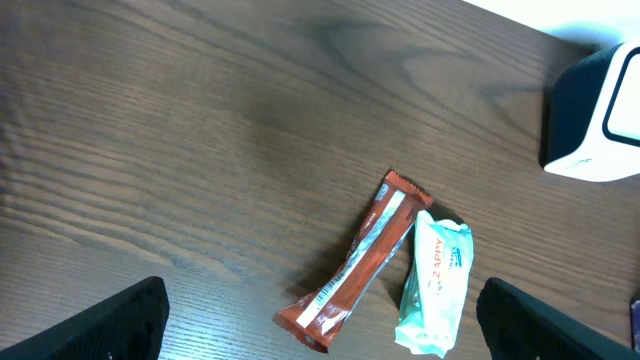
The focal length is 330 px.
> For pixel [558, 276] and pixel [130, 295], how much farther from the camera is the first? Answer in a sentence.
The depth gap between pixel [130, 295] and the farther pixel [558, 276] is 26.3cm.
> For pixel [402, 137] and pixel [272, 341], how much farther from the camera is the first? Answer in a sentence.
The depth gap between pixel [272, 341] and the farther pixel [402, 137] is 4.9cm.
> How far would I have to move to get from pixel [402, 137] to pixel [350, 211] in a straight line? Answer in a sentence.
The segment joining pixel [402, 137] and pixel [350, 211] has a length of 9.4cm.
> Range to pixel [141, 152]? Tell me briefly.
The photo places pixel [141, 152] at a depth of 28.2cm.
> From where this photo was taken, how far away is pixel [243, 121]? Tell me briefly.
The estimated depth of pixel [243, 121] from the camera is 30.2cm.
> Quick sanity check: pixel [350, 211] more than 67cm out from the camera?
No.
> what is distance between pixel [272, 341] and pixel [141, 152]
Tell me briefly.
The 3D distance between pixel [272, 341] and pixel [141, 152] comes to 20.0cm.
